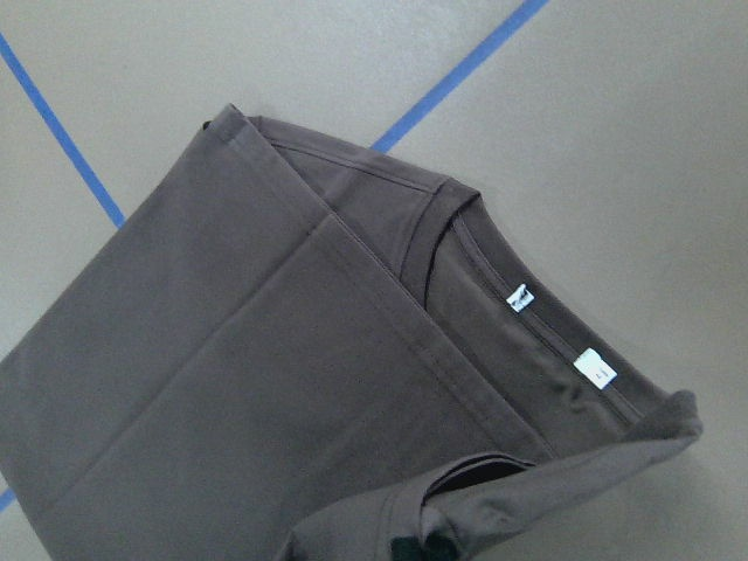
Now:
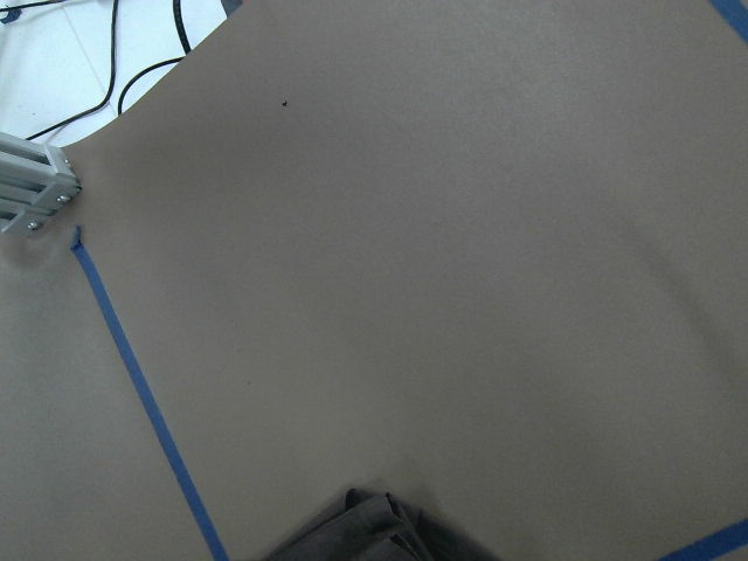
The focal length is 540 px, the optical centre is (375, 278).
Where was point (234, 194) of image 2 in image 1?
out of view
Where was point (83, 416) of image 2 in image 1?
out of view
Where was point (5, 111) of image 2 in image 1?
out of view
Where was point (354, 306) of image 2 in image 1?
out of view
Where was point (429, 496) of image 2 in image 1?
[273, 105]
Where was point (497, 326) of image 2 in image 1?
out of view
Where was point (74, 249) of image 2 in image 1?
out of view
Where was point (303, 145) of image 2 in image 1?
out of view
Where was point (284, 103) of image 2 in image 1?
out of view
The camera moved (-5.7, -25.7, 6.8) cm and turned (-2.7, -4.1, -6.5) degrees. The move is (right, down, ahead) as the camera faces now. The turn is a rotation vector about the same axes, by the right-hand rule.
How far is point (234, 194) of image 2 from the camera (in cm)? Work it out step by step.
In image 1: out of view, so can't triangulate
Depth by eye ≈ 35.1 cm
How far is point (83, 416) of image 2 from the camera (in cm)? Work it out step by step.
In image 1: out of view, so can't triangulate
Depth by eye ≈ 38.1 cm
